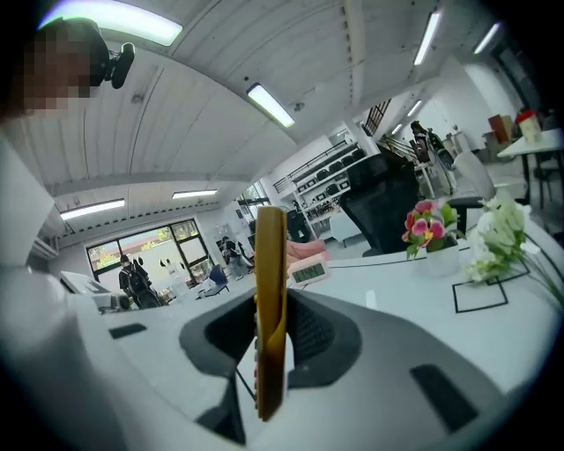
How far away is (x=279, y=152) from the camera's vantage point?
11.371 feet

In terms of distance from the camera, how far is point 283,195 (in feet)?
14.092

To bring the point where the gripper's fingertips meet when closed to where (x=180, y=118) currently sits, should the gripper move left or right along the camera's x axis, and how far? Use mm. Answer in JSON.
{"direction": "left", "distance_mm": 1283}

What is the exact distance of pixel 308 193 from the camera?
3249 millimetres

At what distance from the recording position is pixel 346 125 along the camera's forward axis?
2.646m

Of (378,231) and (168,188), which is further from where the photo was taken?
(168,188)

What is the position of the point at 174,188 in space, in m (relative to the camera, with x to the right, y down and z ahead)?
(-2.368, -0.836, 2.598)

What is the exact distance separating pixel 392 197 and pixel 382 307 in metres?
0.706

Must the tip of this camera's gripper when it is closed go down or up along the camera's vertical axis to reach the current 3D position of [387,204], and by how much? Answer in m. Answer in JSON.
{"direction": "up", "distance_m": 0.169}

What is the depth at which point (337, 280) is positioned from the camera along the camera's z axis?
366 millimetres

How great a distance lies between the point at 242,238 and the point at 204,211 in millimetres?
1561

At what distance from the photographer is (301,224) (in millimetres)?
2961

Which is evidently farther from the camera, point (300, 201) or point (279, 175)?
point (279, 175)

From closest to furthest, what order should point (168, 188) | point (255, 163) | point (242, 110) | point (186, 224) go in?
point (242, 110), point (168, 188), point (255, 163), point (186, 224)

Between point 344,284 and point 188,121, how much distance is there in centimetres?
240.0

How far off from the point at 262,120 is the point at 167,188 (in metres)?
2.434

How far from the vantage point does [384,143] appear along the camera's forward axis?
13.637 feet

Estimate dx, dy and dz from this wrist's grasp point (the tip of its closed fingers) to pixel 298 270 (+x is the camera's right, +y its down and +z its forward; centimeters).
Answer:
(8.2, 10.4, 33.1)

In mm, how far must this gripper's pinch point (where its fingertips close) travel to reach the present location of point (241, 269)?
3789

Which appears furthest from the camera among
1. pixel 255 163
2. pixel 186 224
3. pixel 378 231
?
pixel 186 224

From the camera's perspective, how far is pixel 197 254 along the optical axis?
3.831m

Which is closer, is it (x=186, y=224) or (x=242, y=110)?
(x=242, y=110)

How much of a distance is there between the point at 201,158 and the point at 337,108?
331.1 cm

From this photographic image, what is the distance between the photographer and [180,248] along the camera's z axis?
3.502 m

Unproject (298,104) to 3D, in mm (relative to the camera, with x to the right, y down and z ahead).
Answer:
(352, -1918, 1677)

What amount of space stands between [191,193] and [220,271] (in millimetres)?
1788

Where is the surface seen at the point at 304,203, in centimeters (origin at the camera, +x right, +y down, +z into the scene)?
(72.2, -56.1, 333.8)
